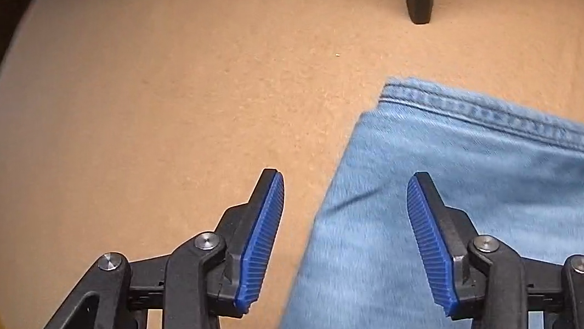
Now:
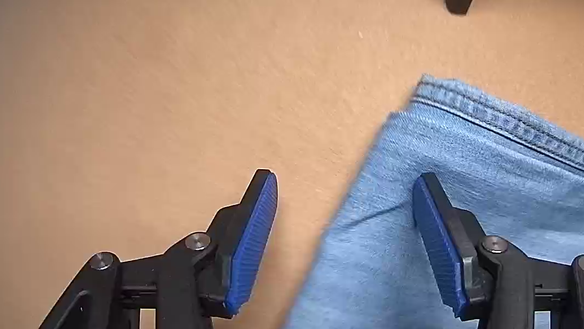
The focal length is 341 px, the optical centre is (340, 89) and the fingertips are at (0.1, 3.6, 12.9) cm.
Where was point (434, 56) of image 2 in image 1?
[400, 61]
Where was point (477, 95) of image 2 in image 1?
[431, 87]
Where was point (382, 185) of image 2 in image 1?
[355, 173]
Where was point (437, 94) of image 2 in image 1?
[397, 92]
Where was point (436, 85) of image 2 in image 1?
[396, 84]
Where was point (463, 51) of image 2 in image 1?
[427, 54]
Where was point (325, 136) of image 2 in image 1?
[314, 140]
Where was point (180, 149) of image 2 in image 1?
[200, 165]
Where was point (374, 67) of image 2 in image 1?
[350, 79]
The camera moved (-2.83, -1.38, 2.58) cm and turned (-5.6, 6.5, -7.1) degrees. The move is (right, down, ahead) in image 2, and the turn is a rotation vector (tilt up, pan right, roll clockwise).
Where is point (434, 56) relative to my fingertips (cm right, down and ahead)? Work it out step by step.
Same point in image 1: (400, 61)
Lens distortion: small
Corrected for the turn = (400, 61) rotated by (5.6, -6.5, 7.1) degrees = (366, 33)
Shift in x = 366 - 434 = -68 px
Pixels from centre = 366 - 340 = 26 px
Depth = (focal length * move right - pixels from centre * move ahead) / shift = (341 * (-2.83) - 26 * 2.58) / (-68) = (-965.03 - 67.08) / (-68) = -1032.11 / (-68) = 15.2 cm
Right of the camera = (x - centre x) * depth / focal length = (434 - 340) * 15.2 / 341 = 4.2 cm
Down from the camera = (y - centre y) * depth / focal length = (56 - 89) * 15.2 / 341 = -1.5 cm
Offset = (right, down, depth) - fingertips = (4.2, -1.5, 15.2) - (0.1, 3.6, 12.9) = (4.1, -5.1, 2.3) cm
If I closed now, would that point be between the fingertips? no
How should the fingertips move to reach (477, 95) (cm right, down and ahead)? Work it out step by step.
Same point in image 1: (431, 87)
Lens distortion: small
Corrected for the turn = (431, 87) rotated by (5.6, -6.5, 7.1) degrees = (393, 63)
Shift in x = 393 - 477 = -84 px
Pixels from centre = 393 - 340 = 53 px
Depth = (focal length * move right - pixels from centre * move ahead) / shift = (341 * (-2.83) - 53 * 2.58) / (-84) = (-965.03 - 136.74) / (-84) = -1101.77 / (-84) = 13.1 cm
Right of the camera: about 5.6 cm
Down from the camera: about 0.2 cm
Offset = (right, down, depth) - fingertips = (5.6, 0.2, 13.1) - (0.1, 3.6, 12.9) = (5.5, -3.4, 0.2) cm
If I closed now, would that point be between the fingertips? no
